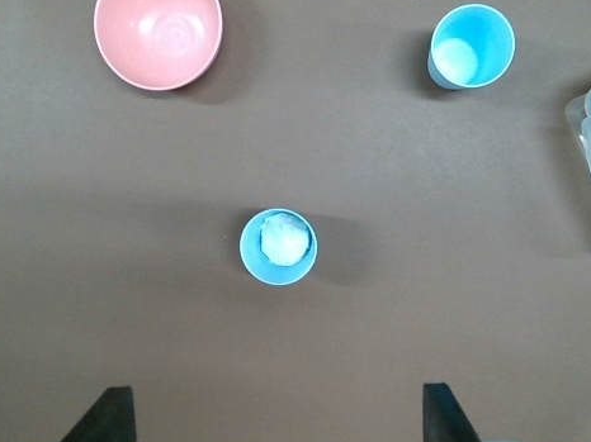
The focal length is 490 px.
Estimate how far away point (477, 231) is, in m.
0.555
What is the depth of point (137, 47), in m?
0.535
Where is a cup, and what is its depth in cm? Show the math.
Position in the image: (471, 52)
Opposite edges: (471, 4), (471, 88)
Size in pixels = 88 − 4 = 84 px
Actual size ≈ 8.7 cm
Depth = focal length × actual size / size in pixels = 490 × 8.7 / 84 = 50.8 cm
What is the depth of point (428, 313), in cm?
56.9
